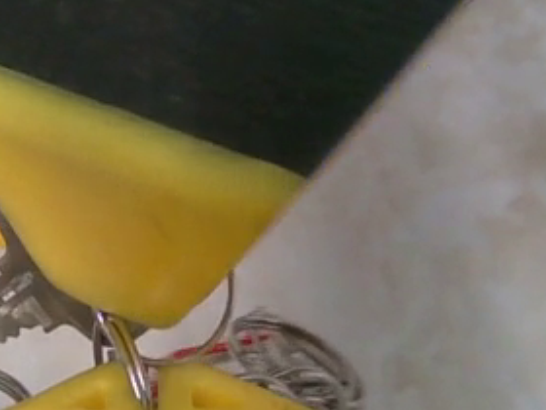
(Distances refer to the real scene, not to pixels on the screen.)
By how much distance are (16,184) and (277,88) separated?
28mm

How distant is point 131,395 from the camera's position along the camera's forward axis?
8.2 cm

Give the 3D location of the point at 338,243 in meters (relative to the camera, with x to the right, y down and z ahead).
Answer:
(0.025, 0.014, 0.312)

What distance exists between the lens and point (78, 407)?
79mm

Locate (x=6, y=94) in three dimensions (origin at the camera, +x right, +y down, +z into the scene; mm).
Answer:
(-21, -9, 58)

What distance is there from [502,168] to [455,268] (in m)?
0.058

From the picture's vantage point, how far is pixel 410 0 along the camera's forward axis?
0.161 feet

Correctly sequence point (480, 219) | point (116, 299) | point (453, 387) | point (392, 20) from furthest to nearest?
point (480, 219)
point (453, 387)
point (116, 299)
point (392, 20)

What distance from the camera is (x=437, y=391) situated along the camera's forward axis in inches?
12.38

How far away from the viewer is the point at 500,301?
1.121 ft

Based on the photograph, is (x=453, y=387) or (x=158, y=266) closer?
(x=158, y=266)

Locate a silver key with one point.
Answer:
(14,309)

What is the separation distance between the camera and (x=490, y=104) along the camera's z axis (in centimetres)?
37.4

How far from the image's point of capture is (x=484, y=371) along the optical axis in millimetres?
327

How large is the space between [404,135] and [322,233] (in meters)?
0.065

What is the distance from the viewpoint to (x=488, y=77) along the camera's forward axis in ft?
1.244

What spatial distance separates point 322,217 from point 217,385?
0.753 feet

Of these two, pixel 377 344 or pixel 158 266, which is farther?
pixel 377 344
